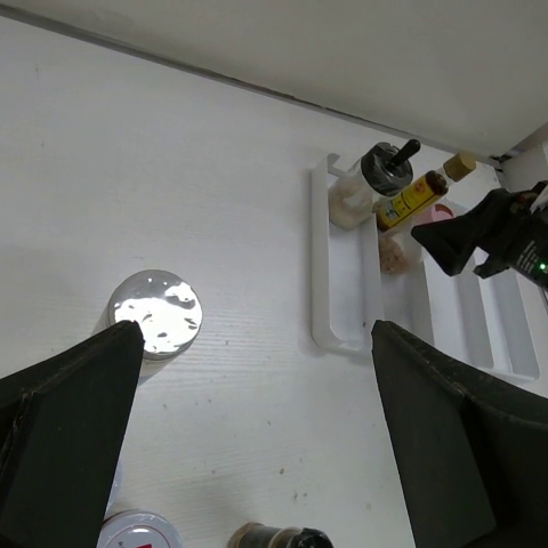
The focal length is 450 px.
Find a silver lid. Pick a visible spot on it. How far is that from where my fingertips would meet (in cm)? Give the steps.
Where the fingertips would meet: at (256, 329), depth ≈ 14.9 cm
Silver lid: at (154, 299), depth ≈ 27.9 cm
Forward = object depth − fingertip depth = 27.9 − 14.9 = 13.0 cm
Right of the fingertips ≈ -6.9 cm
Down from the fingertips ≈ -0.4 cm
Total distance = √(forward² + right² + down²) = √(13.0² + (-6.9)² + (-0.4)²) = 14.7 cm
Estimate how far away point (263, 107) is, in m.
0.618
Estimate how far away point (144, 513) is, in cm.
28.0
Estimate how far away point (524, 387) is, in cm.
65.6
